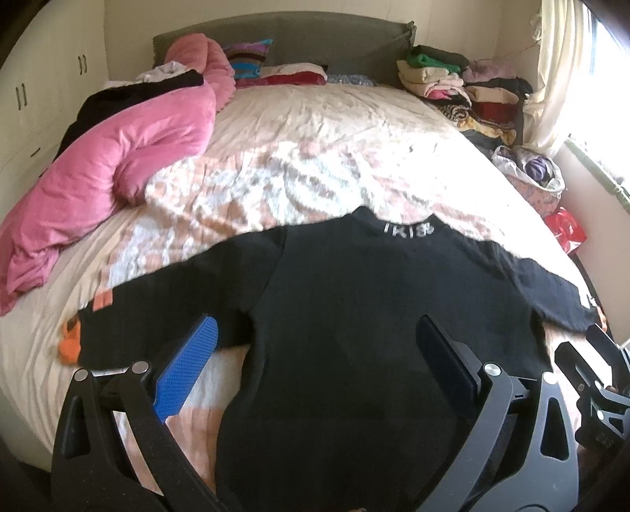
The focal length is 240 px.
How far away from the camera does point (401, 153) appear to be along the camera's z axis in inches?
23.82

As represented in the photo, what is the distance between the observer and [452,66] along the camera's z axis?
1058mm

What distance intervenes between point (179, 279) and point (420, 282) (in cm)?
30.9

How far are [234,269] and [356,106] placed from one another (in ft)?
3.19

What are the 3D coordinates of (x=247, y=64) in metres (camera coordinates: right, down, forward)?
(-0.442, -1.246, 1.219)

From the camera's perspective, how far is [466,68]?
3.458 feet

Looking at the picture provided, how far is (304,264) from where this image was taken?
0.30 m

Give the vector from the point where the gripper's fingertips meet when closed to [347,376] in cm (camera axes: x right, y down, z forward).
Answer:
(3.2, 8.6, 7.9)

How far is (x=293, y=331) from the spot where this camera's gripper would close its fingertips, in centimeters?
11.9

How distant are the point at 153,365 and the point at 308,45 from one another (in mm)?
1966

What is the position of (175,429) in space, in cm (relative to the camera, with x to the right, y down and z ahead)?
(-13.5, 17.3, 15.9)

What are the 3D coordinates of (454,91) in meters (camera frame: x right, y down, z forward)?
(0.901, -1.018, 1.110)

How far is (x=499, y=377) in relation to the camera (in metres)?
0.05

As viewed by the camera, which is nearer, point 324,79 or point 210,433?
point 210,433

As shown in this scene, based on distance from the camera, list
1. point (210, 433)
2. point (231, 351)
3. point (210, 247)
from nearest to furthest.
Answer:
point (210, 433) → point (231, 351) → point (210, 247)

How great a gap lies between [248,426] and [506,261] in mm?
432

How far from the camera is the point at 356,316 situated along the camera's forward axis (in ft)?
0.84

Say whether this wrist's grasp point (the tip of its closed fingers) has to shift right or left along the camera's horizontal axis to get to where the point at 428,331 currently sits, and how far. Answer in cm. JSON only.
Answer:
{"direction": "right", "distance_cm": 5.0}

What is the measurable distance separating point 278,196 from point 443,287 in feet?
0.99

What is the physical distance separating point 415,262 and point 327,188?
0.21 meters

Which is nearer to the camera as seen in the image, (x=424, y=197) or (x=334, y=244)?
(x=334, y=244)

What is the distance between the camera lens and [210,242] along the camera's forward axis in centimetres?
32.7

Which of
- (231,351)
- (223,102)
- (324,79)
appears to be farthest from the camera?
(324,79)

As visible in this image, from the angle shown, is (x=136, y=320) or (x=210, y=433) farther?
(x=136, y=320)

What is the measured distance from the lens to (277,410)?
181 millimetres

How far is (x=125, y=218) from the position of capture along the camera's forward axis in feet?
1.29

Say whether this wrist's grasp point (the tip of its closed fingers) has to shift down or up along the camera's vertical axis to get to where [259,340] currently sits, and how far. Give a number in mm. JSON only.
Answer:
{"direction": "down", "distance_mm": 49}
